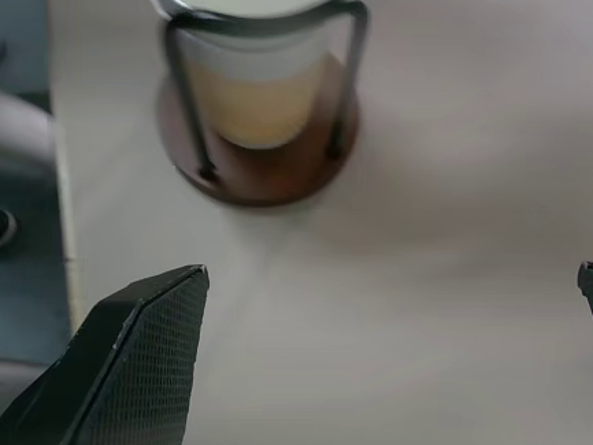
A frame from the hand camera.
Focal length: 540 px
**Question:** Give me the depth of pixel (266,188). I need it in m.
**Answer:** Close to 0.27 m.

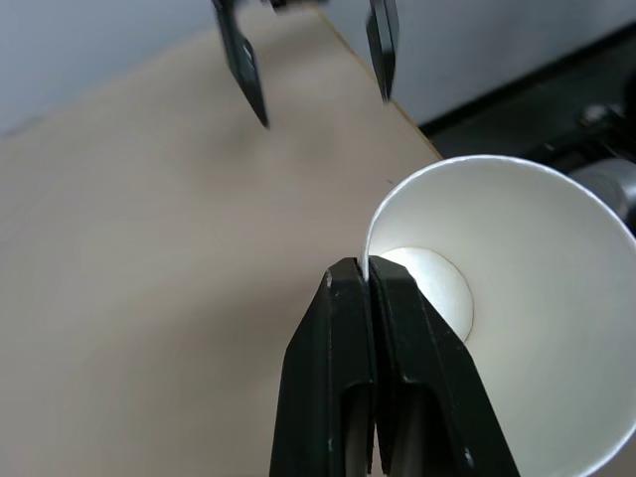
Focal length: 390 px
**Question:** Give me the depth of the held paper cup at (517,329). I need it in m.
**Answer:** Close to 0.13 m.

